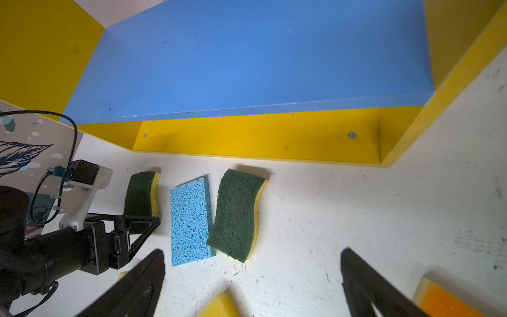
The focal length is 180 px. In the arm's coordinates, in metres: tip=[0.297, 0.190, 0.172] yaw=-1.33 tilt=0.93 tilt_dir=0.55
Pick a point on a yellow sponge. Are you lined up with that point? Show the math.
Yellow sponge: pixel (222, 299)
Spot straight below the gripper: (300, 247)
Error right in the picture ~ -0.101 m
Error up in the picture ~ -0.059 m
Picture right, in the arm's axes = (cos(yaw), sin(yaw)) = (cos(-1.33), sin(-1.33)) = (0.238, -0.971)
Picture up, in the arm's axes = (-sin(yaw), cos(yaw)) = (0.971, 0.238)
Move = error right * picture right + error up * picture up = -0.101 * (0.238, -0.971) + (-0.059) * (0.971, 0.238) = (-0.081, 0.084) m
Goal = tip + move = (0.297, 0.190) + (-0.081, 0.084) = (0.216, 0.274) m
Length of the move = sqrt((-0.081)**2 + 0.084**2) = 0.117 m
Lined up (within 0.02 m)? 0.117 >= 0.02, so no
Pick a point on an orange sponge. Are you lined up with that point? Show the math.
Orange sponge: pixel (435, 301)
Spot straight below the gripper: (300, 247)
Error right in the picture ~ 0.119 m
Error up in the picture ~ -0.038 m
Picture right, in the arm's axes = (cos(yaw), sin(yaw)) = (cos(-1.33), sin(-1.33)) = (0.238, -0.971)
Picture up, in the arm's axes = (-sin(yaw), cos(yaw)) = (0.971, 0.238)
Move = error right * picture right + error up * picture up = 0.119 * (0.238, -0.971) + (-0.038) * (0.971, 0.238) = (-0.009, -0.125) m
Goal = tip + move = (0.297, 0.190) + (-0.009, -0.125) = (0.288, 0.065) m
Length of the move = sqrt((-0.009)**2 + (-0.125)**2) = 0.125 m
Lined up (within 0.02 m)? 0.125 >= 0.02, so no
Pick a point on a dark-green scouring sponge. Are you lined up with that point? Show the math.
Dark-green scouring sponge: pixel (233, 236)
Spot straight below the gripper: (300, 247)
Error right in the picture ~ -0.088 m
Error up in the picture ~ 0.012 m
Picture right, in the arm's axes = (cos(yaw), sin(yaw)) = (cos(-1.33), sin(-1.33)) = (0.238, -0.971)
Picture up, in the arm's axes = (-sin(yaw), cos(yaw)) = (0.971, 0.238)
Move = error right * picture right + error up * picture up = -0.088 * (0.238, -0.971) + 0.012 * (0.971, 0.238) = (-0.009, 0.088) m
Goal = tip + move = (0.297, 0.190) + (-0.009, 0.088) = (0.288, 0.278) m
Length of the move = sqrt((-0.009)**2 + 0.088**2) = 0.088 m
Lined up (within 0.02 m)? 0.088 >= 0.02, so no
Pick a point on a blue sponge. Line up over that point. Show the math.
Blue sponge: pixel (191, 209)
Spot straight below the gripper: (300, 247)
Error right in the picture ~ -0.174 m
Error up in the picture ~ 0.051 m
Picture right, in the arm's axes = (cos(yaw), sin(yaw)) = (cos(-1.33), sin(-1.33)) = (0.238, -0.971)
Picture up, in the arm's axes = (-sin(yaw), cos(yaw)) = (0.971, 0.238)
Move = error right * picture right + error up * picture up = -0.174 * (0.238, -0.971) + 0.051 * (0.971, 0.238) = (0.008, 0.181) m
Goal = tip + move = (0.297, 0.190) + (0.008, 0.181) = (0.305, 0.371) m
Length of the move = sqrt(0.008**2 + 0.181**2) = 0.181 m
Already lined up (within 0.02 m)? 0.181 >= 0.02, so no
